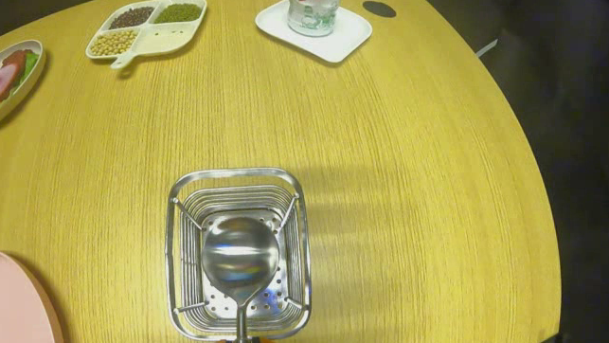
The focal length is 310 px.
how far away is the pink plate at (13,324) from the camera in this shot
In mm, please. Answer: Depth: 155 mm.
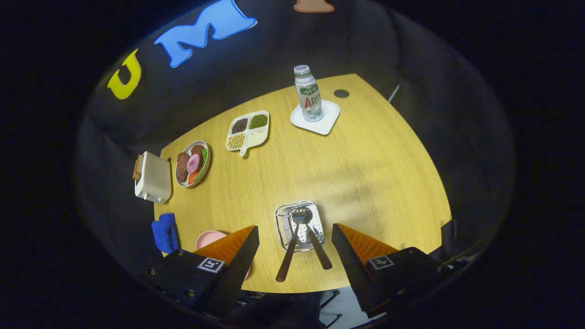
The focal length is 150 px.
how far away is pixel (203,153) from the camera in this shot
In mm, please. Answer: Depth: 445 mm.
